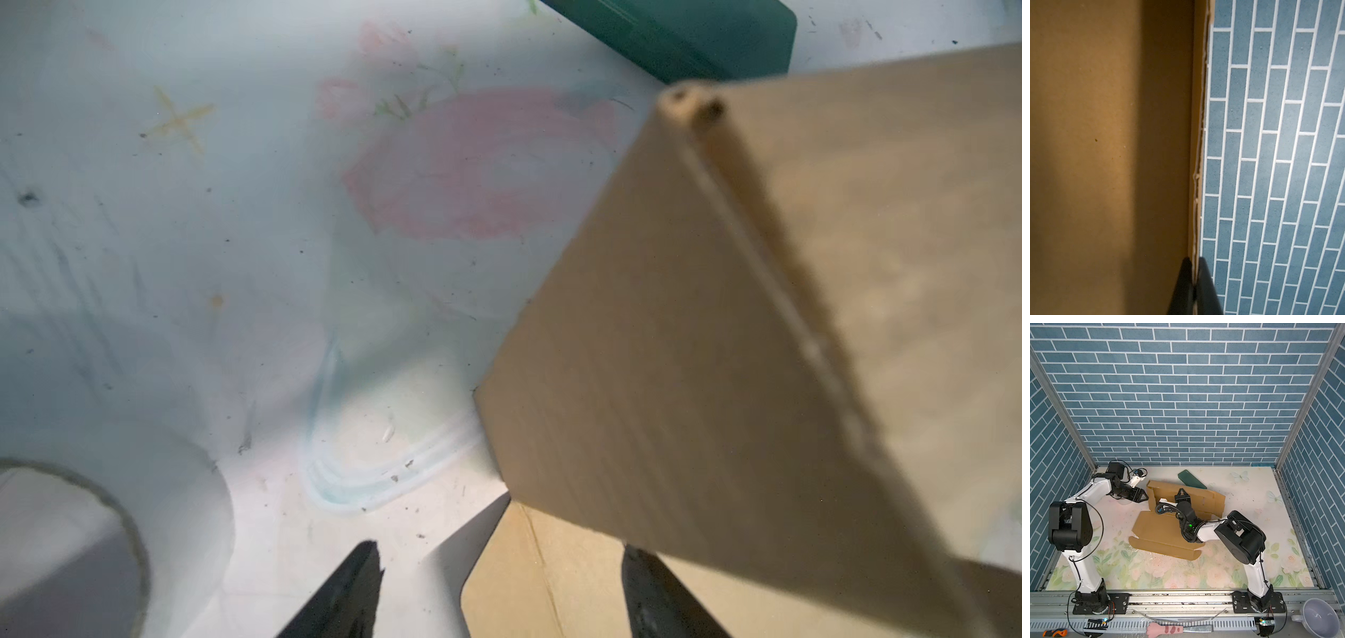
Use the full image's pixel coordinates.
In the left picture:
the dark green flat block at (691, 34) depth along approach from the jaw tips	0.21 m.
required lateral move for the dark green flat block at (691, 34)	Right.
